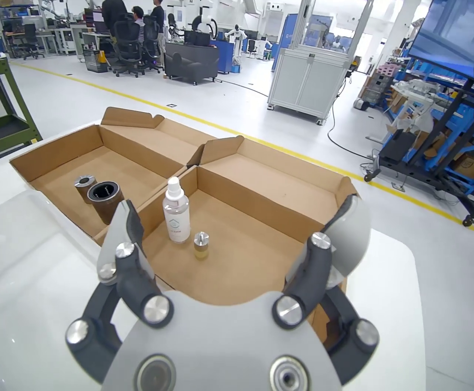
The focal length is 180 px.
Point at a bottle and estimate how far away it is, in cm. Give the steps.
Location: (177, 215)
Endpoints: (163, 210), (188, 209)
Apparent size = √((188 − 163)² + (210 − 209)²) = 25 px
True size ≈ 3.9 cm
Distance = focal length × true size / apparent size = 180 × 3.9 / 25 = 28.1 cm
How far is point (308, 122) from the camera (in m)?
2.541
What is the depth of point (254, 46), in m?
5.278
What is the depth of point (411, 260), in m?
0.356
